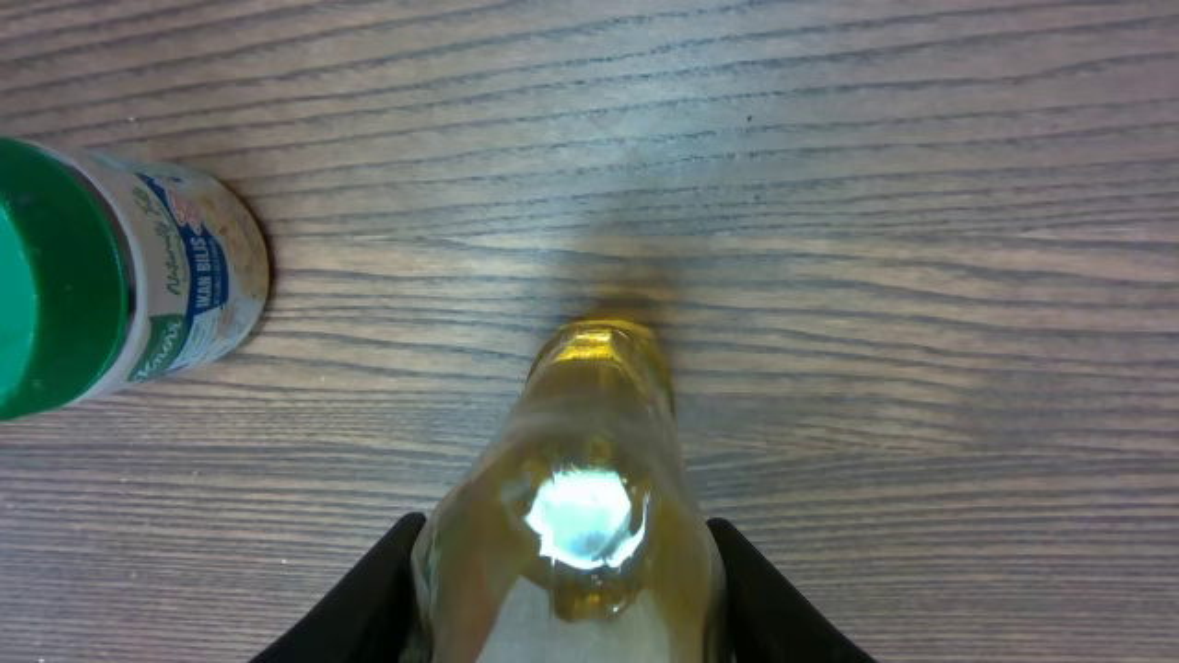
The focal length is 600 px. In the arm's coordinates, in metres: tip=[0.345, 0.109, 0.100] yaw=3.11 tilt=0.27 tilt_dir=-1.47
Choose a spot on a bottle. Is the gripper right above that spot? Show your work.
Bottle: at (566, 558)
Spot straight below the gripper: (582, 548)
Gap right in the picture ≈ 0.000 m
Gap up in the picture ≈ 0.009 m
Picture right, in the arm's axes = (cos(yaw), sin(yaw)) = (cos(3.11), sin(3.11)) = (-1.000, 0.032)
Picture up, in the arm's axes = (-sin(yaw), cos(yaw)) = (-0.032, -1.000)
Move = gap right * picture right + gap up * picture up = 0.000 * (-1.000, 0.032) + 0.009 * (-0.032, -1.000) = (0.000, -0.009) m
Goal = tip + move = (0.345, 0.109) + (0.000, -0.009) = (0.345, 0.100) m
Distance to move = sqrt(0.000^2 + (-0.009)^2) = 0.009 m
Lined up (within 0.02 m)? 0.009 < 0.02, so yes
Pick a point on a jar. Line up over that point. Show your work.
Jar: at (133, 247)
Spot straight below the gripper: (582, 548)
Gap right in the picture ≈ -0.109 m
Gap up in the picture ≈ 0.047 m
Picture right, in the arm's axes = (cos(yaw), sin(yaw)) = (cos(3.11), sin(3.11)) = (-1.000, 0.032)
Picture up, in the arm's axes = (-sin(yaw), cos(yaw)) = (-0.032, -1.000)
Move = gap right * picture right + gap up * picture up = -0.109 * (-1.000, 0.032) + 0.047 * (-0.032, -1.000) = (0.107, -0.050) m
Goal = tip + move = (0.345, 0.109) + (0.107, -0.050) = (0.452, 0.059) m
Distance to move = sqrt(0.107^2 + (-0.050)^2) = 0.118 m
Lined up to begin with (within 0.02 m)? 0.118 >= 0.02, so no
